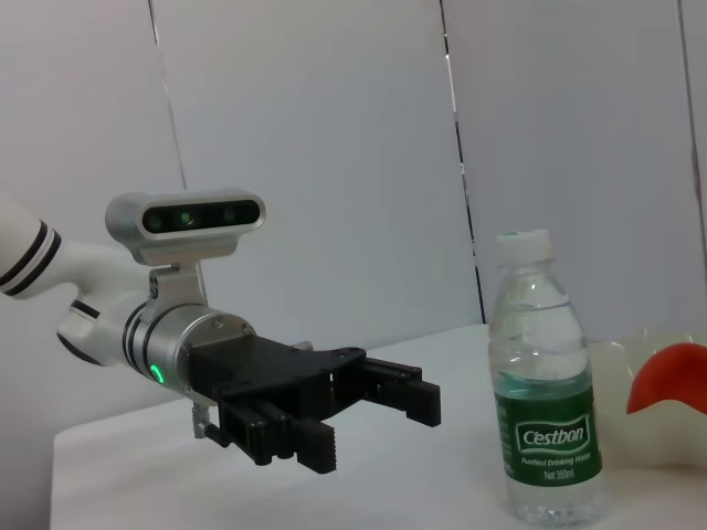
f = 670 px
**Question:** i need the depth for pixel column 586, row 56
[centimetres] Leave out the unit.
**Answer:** 74.3

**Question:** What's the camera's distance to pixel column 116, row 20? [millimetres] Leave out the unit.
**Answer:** 810

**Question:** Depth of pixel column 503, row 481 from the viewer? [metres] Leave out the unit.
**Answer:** 0.477

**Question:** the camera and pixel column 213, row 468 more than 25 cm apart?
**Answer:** yes

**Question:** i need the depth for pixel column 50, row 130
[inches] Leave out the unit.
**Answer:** 31.1

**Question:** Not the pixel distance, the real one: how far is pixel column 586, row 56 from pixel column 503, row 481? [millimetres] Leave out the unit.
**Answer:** 489

